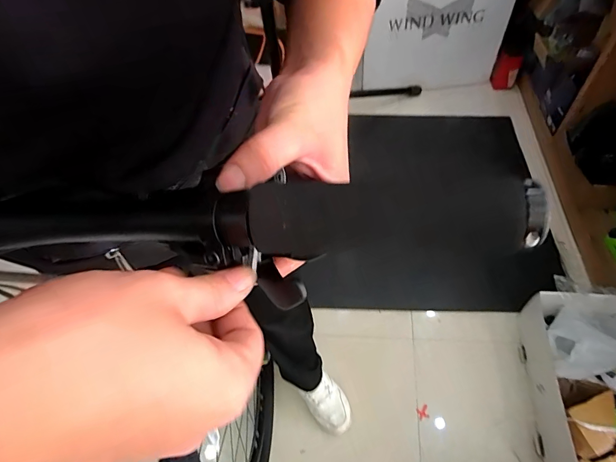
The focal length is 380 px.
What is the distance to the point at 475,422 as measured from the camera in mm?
1027

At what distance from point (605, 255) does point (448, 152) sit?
75.3cm

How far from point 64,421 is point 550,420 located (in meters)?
1.179

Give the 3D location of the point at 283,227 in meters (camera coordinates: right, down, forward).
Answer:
(-0.010, -0.001, 0.175)

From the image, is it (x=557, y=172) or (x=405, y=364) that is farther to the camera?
(x=557, y=172)

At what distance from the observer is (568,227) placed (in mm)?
1385

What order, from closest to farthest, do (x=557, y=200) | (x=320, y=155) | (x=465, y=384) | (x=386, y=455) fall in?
(x=320, y=155)
(x=386, y=455)
(x=465, y=384)
(x=557, y=200)

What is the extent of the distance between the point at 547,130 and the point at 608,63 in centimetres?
41.0

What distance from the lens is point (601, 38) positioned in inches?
50.97

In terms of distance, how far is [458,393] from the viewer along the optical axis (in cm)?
108.0

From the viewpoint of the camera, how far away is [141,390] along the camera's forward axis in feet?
0.400

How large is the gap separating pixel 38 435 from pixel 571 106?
5.913 ft

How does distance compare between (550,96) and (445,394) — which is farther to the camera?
(550,96)

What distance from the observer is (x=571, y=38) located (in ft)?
4.863

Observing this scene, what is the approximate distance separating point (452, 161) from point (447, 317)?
793 mm

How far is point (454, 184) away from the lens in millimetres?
1634

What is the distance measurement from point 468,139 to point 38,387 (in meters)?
1.851

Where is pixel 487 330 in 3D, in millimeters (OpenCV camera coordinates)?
(603, 332, 1188)

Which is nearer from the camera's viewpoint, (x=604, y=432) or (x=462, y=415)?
(x=604, y=432)

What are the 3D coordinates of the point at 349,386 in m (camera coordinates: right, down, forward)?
(0.132, 0.474, 1.117)

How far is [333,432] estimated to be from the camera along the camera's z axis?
1.015m

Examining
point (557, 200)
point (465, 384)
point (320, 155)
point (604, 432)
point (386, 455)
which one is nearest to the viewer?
point (320, 155)

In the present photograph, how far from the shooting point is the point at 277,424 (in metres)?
1.024
